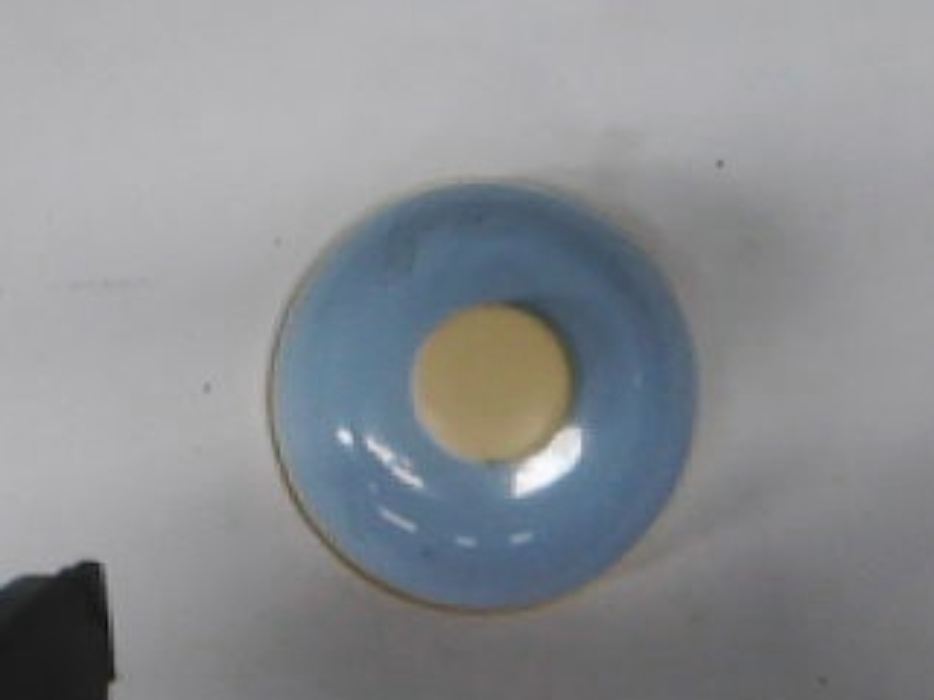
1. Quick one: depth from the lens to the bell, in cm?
18.6cm
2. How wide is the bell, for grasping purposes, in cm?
6.0cm
